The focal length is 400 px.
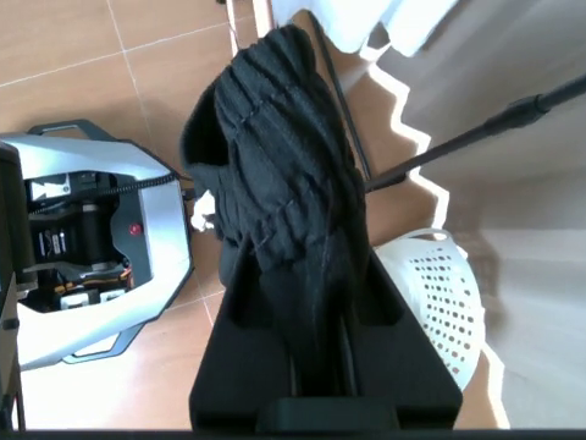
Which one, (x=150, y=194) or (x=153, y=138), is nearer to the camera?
(x=150, y=194)

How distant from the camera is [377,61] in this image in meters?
1.330

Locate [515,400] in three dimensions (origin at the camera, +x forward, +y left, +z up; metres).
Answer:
(1.322, -0.730, -0.592)

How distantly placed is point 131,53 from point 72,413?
3.630 ft

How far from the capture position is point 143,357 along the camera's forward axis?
1.170m

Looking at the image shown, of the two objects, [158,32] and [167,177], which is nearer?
[167,177]

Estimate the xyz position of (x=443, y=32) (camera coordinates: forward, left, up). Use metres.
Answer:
(1.037, -0.388, 0.484)

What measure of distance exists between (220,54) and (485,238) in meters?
0.999

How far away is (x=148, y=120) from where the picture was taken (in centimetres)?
120.0

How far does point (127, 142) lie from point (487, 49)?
909mm

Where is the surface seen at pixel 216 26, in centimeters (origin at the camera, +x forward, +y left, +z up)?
(125.6, 24.6, 62.3)

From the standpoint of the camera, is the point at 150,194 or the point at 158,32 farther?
the point at 158,32

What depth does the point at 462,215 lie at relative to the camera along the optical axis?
1276 millimetres

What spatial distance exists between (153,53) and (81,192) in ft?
1.742

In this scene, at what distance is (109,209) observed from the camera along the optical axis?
0.980m

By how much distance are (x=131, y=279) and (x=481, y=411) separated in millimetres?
1186

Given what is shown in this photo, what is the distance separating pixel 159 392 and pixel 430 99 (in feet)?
3.982

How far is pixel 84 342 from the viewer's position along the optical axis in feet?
2.959

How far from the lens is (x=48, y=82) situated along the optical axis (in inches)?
44.76

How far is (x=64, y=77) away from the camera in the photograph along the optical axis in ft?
3.768

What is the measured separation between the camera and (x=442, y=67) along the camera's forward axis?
1.121 metres
